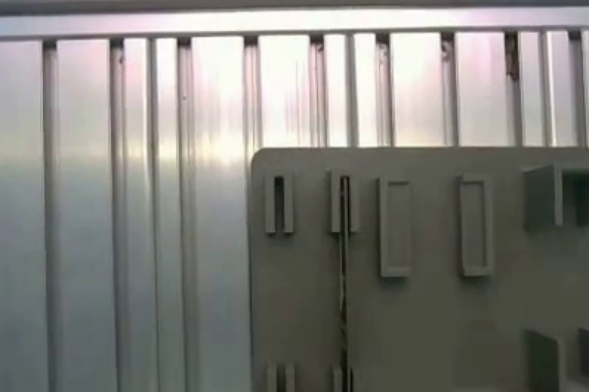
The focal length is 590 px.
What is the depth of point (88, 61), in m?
0.348
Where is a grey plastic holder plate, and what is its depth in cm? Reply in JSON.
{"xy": [452, 275], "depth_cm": 34.1}
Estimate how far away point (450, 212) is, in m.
0.342
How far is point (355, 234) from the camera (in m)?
0.339
